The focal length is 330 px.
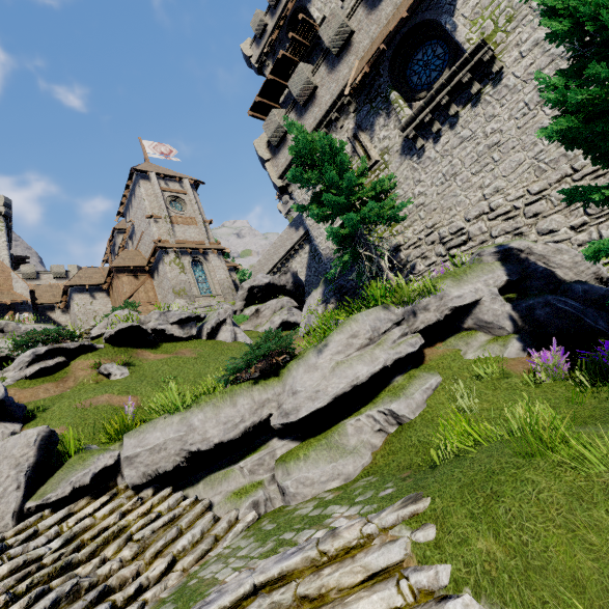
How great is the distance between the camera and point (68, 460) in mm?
7559

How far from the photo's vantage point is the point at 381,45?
14.6 meters

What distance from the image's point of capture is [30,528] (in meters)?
6.06

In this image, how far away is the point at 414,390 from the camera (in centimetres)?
672

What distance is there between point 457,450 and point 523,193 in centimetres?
1121

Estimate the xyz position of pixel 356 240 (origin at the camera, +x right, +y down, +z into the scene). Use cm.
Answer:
(208, -258, 1324)

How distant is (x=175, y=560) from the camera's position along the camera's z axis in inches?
210

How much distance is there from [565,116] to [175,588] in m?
8.84

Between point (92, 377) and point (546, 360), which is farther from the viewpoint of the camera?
point (92, 377)

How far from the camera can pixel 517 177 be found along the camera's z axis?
488 inches

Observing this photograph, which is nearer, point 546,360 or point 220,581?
point 220,581

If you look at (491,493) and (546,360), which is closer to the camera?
(491,493)

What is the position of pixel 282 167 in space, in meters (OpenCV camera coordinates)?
(-1.38, -8.75, 21.10)

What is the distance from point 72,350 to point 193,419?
1003 cm

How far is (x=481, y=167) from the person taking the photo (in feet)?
43.4

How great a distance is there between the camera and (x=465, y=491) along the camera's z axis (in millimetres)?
3490

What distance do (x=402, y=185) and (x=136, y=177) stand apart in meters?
27.3

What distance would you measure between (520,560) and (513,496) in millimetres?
498

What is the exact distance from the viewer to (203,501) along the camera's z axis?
21.5ft

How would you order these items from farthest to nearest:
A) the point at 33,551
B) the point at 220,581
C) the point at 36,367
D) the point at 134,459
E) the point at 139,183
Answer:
the point at 139,183, the point at 36,367, the point at 134,459, the point at 33,551, the point at 220,581

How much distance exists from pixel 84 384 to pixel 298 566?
1227cm

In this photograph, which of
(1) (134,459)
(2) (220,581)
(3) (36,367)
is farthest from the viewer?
(3) (36,367)

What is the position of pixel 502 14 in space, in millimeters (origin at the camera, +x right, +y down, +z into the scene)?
(7377, -10818, 12267)
